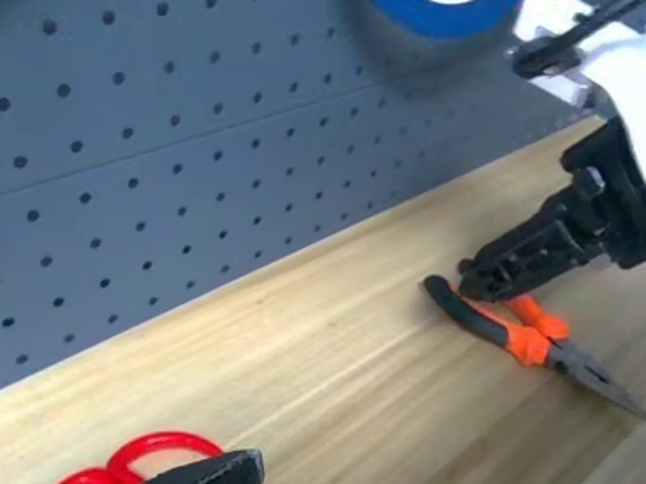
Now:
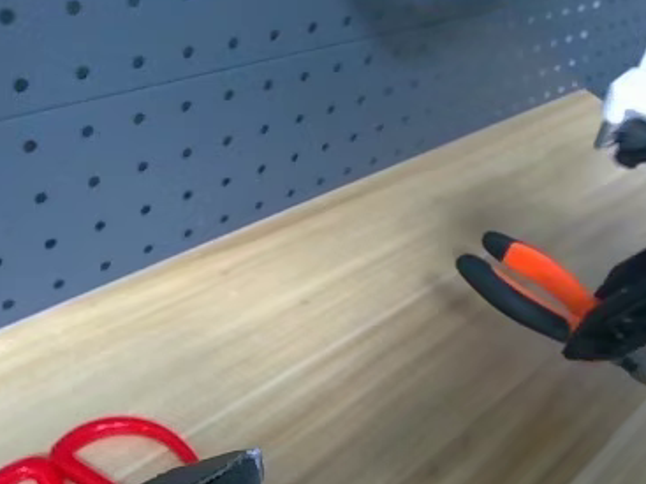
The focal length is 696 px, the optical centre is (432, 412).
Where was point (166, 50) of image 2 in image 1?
[198, 107]
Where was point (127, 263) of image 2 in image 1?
[172, 297]
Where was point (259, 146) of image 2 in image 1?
[286, 187]
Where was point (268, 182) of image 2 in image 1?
[296, 219]
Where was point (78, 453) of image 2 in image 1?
[131, 464]
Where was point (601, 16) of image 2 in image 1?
hidden
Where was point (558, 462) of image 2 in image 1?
[573, 461]
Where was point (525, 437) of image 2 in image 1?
[540, 439]
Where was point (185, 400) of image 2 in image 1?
[225, 416]
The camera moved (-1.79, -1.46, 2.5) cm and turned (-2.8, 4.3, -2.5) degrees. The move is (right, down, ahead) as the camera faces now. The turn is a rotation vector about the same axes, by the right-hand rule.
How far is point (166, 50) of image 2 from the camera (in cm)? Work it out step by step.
Same point in image 1: (198, 107)
Lens distortion: too large to triangulate
Depth by eye ≈ 31.0 cm
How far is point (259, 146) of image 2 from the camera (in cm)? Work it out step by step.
Same point in image 1: (286, 187)
Lens distortion: small
With the camera's turn undone = (286, 187) rotated by (2.8, -4.3, 2.5) degrees = (239, 137)
Shift in x = 239 - 259 = -20 px
Pixels from centre = 239 - 432 = -193 px
Depth = (focal length * move right - pixels from centre * move ahead) / shift = (696 * (-1.79) - (-193) * 2.5) / (-20) = (-1245.84 - (-482.5)) / (-20) = -763.34 / (-20) = 38.2 cm
